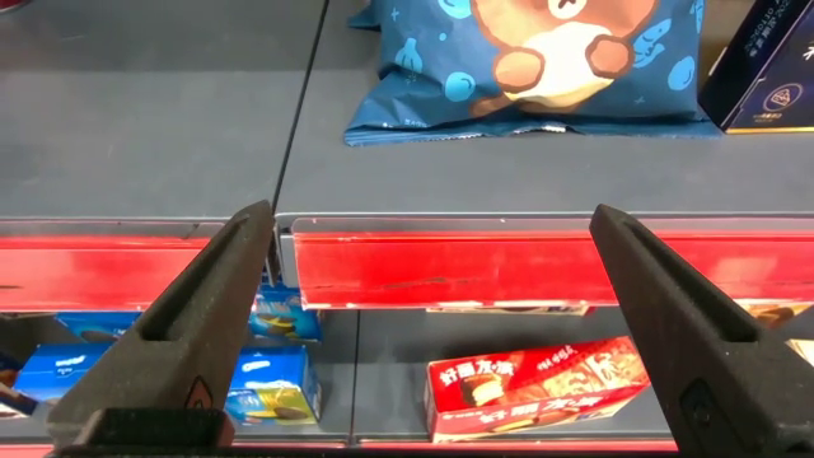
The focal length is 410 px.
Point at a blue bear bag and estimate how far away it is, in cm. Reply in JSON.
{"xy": [536, 64], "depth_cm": 19.4}
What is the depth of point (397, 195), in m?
0.206
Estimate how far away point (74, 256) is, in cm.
19.7
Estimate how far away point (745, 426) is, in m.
0.066
